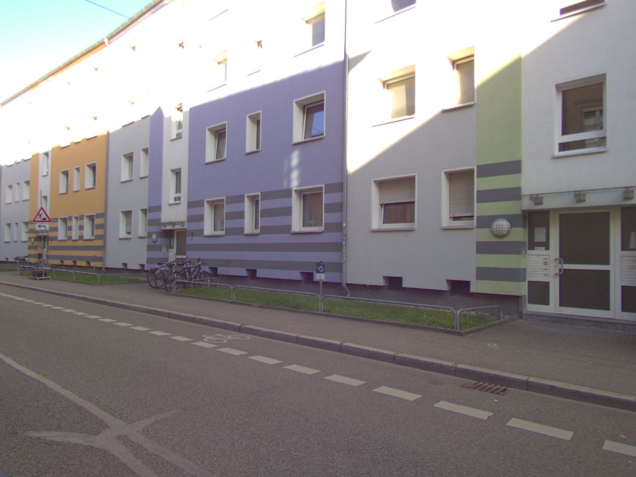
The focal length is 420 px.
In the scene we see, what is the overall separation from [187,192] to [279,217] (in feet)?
17.5

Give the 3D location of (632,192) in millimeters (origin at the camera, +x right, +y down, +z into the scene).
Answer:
(5680, -805, 7866)

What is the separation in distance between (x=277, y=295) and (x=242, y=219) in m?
3.71

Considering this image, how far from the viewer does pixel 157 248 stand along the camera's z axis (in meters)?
18.0

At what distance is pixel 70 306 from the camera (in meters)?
11.1

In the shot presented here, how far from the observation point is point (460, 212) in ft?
33.0

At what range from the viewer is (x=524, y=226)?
8957 mm

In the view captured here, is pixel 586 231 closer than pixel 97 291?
Yes

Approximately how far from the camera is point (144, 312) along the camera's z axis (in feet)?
34.4

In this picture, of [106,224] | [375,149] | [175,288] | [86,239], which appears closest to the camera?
[375,149]

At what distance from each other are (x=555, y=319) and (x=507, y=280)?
113 cm

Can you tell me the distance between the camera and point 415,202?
11.0 metres

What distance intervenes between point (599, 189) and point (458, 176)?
2.84 metres

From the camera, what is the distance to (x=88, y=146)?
22898 mm

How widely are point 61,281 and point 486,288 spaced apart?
17599mm

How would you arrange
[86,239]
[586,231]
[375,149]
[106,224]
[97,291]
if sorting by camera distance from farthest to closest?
[86,239] > [106,224] > [97,291] > [375,149] > [586,231]

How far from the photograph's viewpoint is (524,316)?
896cm

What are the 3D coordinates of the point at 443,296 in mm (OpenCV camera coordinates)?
(2970, 1337, 10097)

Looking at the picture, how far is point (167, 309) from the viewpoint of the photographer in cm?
1028

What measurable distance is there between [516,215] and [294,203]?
6.40m

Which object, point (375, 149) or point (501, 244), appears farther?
point (375, 149)

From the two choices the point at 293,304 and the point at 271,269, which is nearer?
the point at 293,304

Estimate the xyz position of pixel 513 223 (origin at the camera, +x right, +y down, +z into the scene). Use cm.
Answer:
(411, -31, 903)
